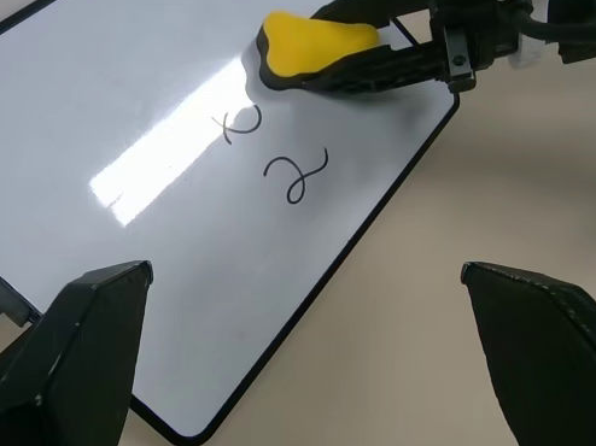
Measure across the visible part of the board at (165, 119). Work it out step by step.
Real span: about 18.6 cm
Endpoints: (40, 7), (333, 270)
Span in the image = sqrt((333 - 40)^2 + (270 - 7)^2) = 394 px
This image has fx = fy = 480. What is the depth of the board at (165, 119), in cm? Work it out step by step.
Depth = focal length * real span / span in the image = 480 * 18.6 / 394 = 22.7 cm
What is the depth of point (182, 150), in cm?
22.5
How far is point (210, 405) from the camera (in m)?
0.209
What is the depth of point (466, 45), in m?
0.224
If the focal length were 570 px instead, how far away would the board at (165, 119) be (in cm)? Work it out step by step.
Depth = focal length * real span / span in the image = 570 * 18.6 / 394 = 26.9 cm
